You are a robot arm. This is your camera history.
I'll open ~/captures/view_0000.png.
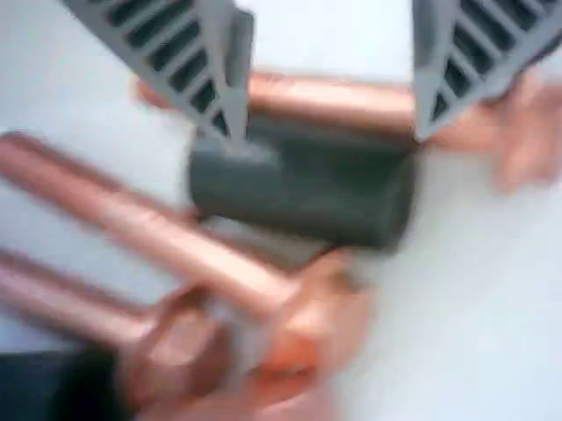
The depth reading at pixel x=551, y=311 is 17 cm.
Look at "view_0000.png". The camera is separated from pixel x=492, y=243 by 16 cm.
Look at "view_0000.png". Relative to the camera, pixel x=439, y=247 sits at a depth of 16 cm.
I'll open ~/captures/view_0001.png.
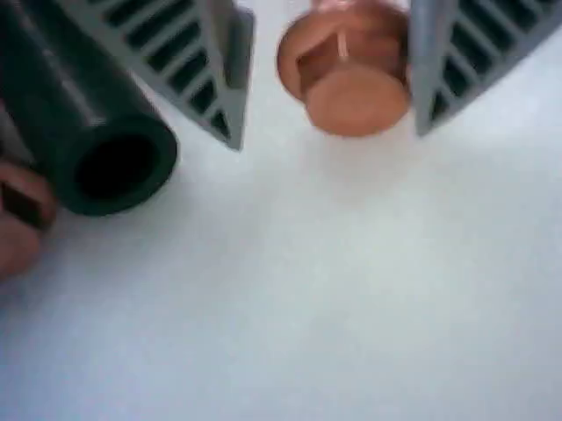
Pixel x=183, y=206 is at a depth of 13 cm.
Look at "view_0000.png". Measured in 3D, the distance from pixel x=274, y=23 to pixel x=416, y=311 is 12 cm.
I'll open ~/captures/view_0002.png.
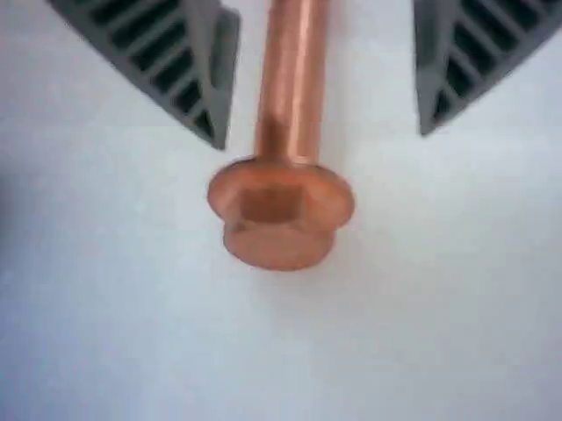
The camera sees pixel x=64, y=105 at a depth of 12 cm.
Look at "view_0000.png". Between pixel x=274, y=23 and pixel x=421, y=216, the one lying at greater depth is pixel x=421, y=216.
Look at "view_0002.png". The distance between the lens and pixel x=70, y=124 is 13 cm.
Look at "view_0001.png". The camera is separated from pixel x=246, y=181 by 13 cm.
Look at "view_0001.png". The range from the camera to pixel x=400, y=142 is 13 cm.
